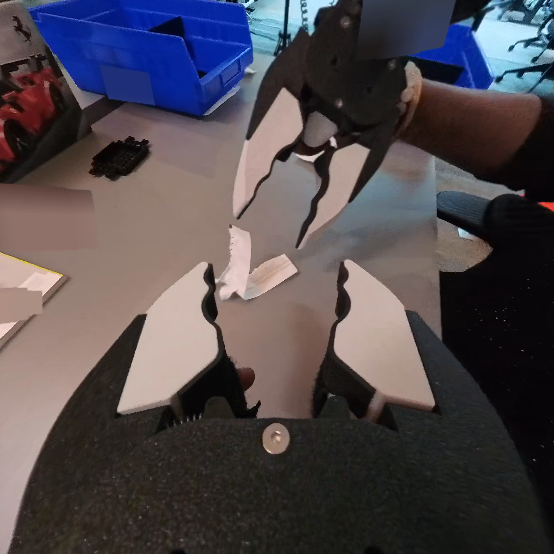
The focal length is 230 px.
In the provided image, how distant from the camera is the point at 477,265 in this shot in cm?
30.1

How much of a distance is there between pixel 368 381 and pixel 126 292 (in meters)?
0.25

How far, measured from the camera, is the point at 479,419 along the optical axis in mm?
56

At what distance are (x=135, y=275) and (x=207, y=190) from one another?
0.15 metres

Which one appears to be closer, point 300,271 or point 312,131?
point 312,131

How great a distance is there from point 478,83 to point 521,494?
1.805 ft

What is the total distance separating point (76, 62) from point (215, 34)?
256mm

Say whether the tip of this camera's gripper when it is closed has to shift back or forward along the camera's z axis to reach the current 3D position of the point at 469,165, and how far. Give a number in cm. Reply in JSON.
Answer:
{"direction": "forward", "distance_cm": 14.3}

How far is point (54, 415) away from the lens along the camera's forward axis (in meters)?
0.18

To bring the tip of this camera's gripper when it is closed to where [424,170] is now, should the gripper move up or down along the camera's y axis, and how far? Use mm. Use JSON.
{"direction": "up", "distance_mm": 167}

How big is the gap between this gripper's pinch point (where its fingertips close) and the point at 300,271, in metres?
0.12

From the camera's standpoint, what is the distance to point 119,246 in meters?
0.27

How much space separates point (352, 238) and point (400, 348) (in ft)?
0.79

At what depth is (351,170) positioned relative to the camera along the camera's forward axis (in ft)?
0.59

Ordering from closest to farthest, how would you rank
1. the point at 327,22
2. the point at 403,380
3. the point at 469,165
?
the point at 403,380, the point at 327,22, the point at 469,165

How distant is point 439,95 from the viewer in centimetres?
23.8

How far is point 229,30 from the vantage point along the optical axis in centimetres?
44.9

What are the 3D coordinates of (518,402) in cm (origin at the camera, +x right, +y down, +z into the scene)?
(19.7, 10.3, 19.0)

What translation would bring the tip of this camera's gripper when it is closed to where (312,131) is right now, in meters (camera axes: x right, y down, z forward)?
(0.030, -0.111, 0.047)

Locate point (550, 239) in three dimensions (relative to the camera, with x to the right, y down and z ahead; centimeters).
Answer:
(33.9, -4.6, 28.7)

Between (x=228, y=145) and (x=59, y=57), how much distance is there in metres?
0.33

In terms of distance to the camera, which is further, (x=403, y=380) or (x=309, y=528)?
(x=403, y=380)

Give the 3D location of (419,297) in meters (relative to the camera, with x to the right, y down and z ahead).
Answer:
(0.158, 0.023, 0.258)

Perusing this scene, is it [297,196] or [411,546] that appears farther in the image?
[297,196]

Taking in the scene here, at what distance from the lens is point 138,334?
81 millimetres

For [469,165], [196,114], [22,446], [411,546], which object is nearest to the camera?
[411,546]

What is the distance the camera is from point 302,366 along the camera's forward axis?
0.21 m
